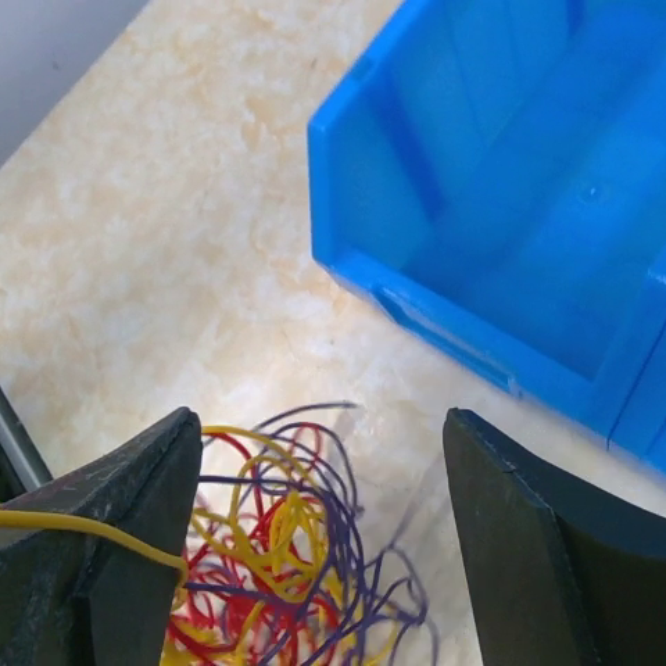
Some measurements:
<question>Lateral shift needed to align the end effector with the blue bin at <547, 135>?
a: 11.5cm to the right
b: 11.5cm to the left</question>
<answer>a</answer>
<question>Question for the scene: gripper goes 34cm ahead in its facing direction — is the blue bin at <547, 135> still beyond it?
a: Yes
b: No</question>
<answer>b</answer>
